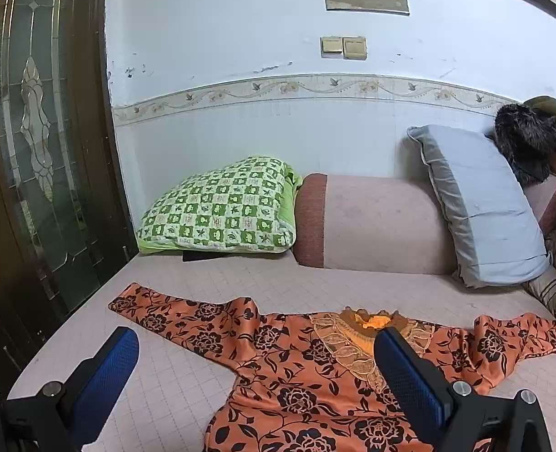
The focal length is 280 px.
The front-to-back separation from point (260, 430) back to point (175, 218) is 0.521m.
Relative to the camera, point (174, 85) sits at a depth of 1.090m.
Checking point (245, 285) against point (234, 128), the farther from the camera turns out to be point (234, 128).
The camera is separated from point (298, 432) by 0.323m.
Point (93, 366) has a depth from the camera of 0.069m.
